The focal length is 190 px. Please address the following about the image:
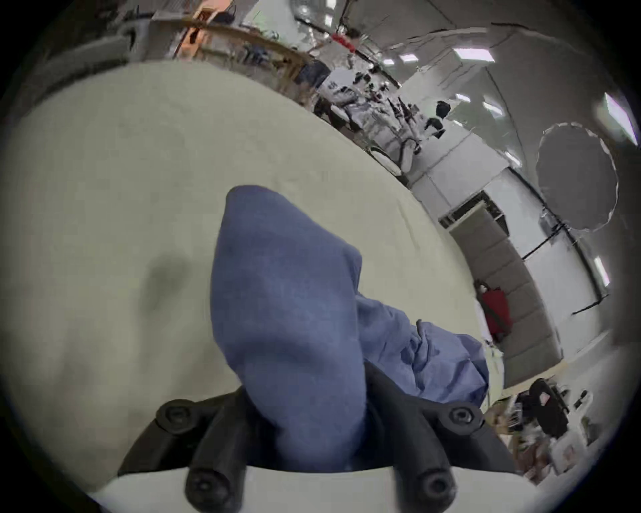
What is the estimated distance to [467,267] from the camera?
94.3 centimetres

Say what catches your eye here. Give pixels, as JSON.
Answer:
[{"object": "blue short-sleeved shirt", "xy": [287, 332]}]

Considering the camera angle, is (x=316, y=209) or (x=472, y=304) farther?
(x=472, y=304)

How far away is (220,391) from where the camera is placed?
3.64 inches

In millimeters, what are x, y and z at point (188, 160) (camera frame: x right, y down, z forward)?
(-160, -117, 174)

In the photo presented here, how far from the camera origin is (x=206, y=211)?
15.9cm

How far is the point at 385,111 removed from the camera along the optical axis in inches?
128.65

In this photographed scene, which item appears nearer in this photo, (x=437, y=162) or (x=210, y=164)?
(x=210, y=164)

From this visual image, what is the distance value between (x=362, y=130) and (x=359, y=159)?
4209 millimetres

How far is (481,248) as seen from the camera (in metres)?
0.920

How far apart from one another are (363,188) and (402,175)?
224.8cm

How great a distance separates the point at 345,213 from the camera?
32.3 cm

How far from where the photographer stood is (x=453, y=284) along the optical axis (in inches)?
21.94

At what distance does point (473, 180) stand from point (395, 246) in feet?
9.560

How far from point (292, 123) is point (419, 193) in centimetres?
313.0

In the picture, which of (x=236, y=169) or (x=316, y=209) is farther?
(x=316, y=209)

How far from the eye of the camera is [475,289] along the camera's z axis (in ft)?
2.604

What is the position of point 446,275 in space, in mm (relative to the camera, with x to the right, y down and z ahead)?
(418, 61, 544)
